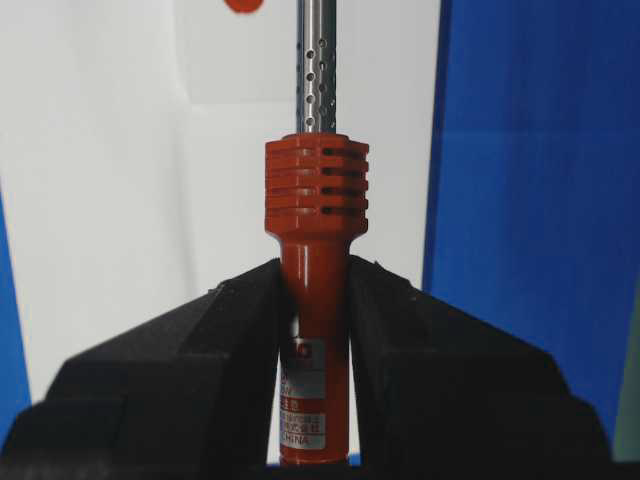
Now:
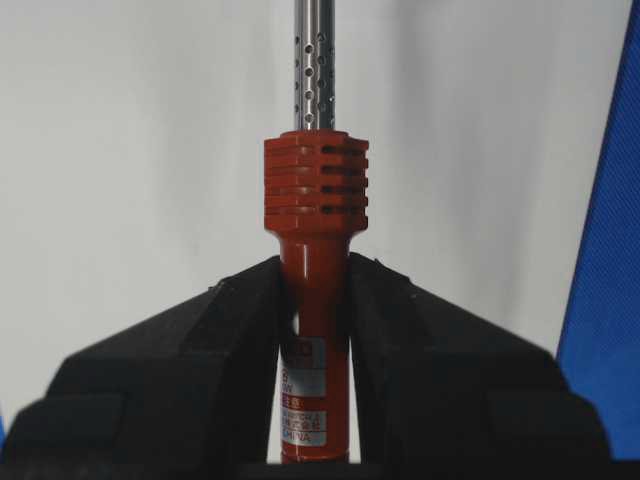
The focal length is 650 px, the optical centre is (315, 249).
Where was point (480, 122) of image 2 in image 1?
hidden
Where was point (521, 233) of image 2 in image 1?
[391, 257]
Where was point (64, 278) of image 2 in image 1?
[84, 289]
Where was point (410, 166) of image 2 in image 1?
hidden
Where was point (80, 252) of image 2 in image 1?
[96, 271]
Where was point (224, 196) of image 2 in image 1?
[193, 232]
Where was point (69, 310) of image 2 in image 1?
[86, 312]
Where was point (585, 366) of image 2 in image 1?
hidden
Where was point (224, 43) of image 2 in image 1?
[193, 136]
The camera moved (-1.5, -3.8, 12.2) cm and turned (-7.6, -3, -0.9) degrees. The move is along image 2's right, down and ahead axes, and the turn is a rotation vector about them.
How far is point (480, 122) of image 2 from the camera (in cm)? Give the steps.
In image 1: hidden, so can't triangulate
Depth by eye ~ 22.8 cm
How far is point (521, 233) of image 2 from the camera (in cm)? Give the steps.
In image 1: (391, 257)
Lens distortion: small
With the camera's turn undone = (391, 257) rotated by (7.6, 3, 0.9) degrees = (427, 172)
Shift in x = 427 - 521 = -94 px
Pixels from centre = 427 - 315 = 112 px
Depth = (focal length * move right - pixels from centre * move ahead) / shift = (650 * (-1.5) - 112 * 12.2) / (-94) = (-975 - 1366.4) / (-94) = -2341.4 / (-94) = 24.9 cm
